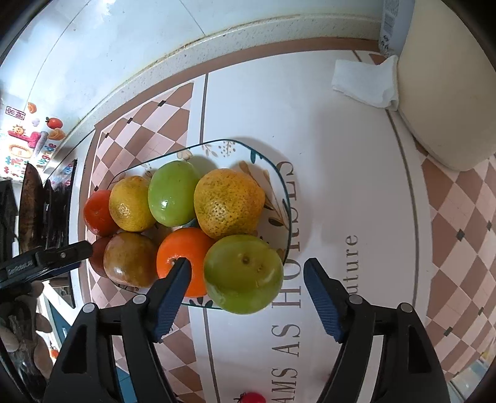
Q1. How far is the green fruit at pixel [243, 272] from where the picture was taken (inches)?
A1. 4.0 in

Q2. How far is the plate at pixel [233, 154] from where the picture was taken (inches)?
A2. 6.9 in

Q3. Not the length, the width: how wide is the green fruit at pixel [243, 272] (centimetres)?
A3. 4.8 cm

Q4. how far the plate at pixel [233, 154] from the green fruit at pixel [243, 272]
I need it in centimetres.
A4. 11.4 cm

